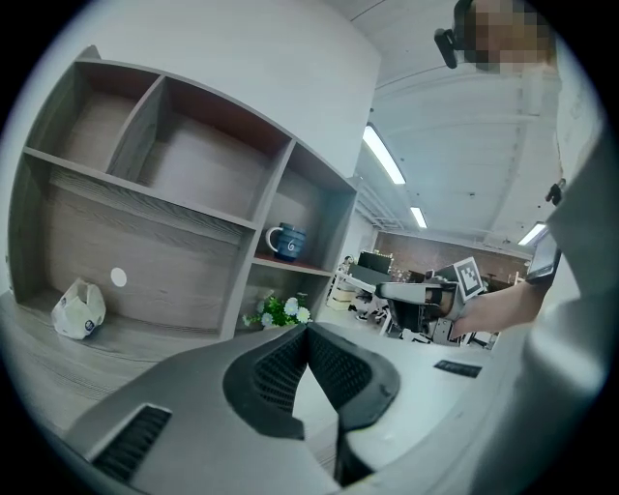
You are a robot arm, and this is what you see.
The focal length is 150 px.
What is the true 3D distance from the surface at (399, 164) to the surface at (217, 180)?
Approximately 2.939m.

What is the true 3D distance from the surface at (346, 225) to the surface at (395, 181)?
Approximately 2.318m.

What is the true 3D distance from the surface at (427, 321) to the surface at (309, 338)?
Approximately 0.226m.

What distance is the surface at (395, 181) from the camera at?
2.099m or so.

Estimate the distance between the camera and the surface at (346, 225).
Around 0.452m.

